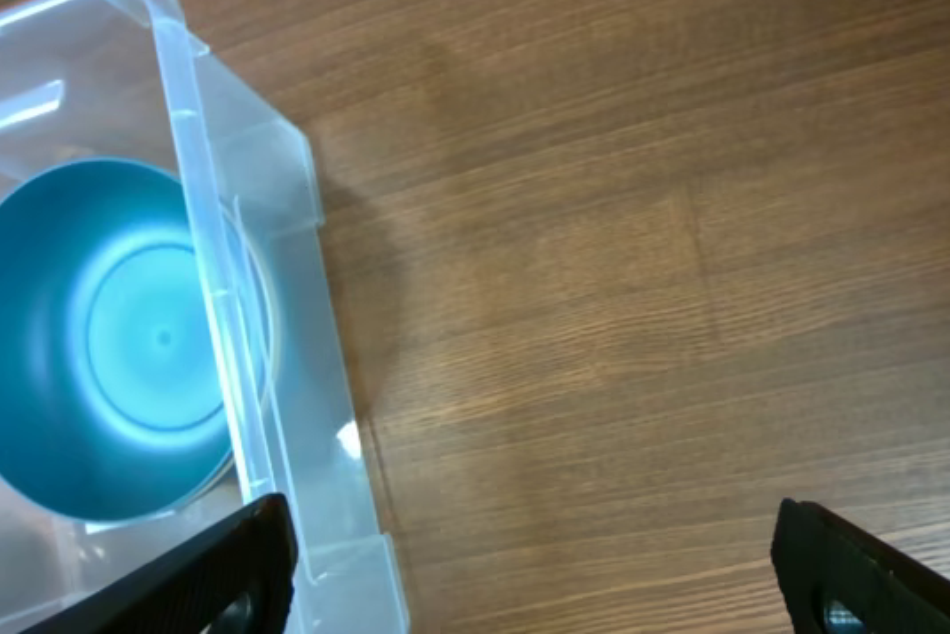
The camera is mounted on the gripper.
the container at (110,89) depth value (metres): 0.31
the container at (110,89) lateral position vs fingertips (metres): left by 0.24
the light blue bowl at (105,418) approach-axis distance ahead of gripper (metres): 0.23
the light blue bowl left-right offset from the gripper axis (metres): left by 0.28
wrist frame vert delta from the gripper axis to the container at (110,89) (metres): up by 0.05
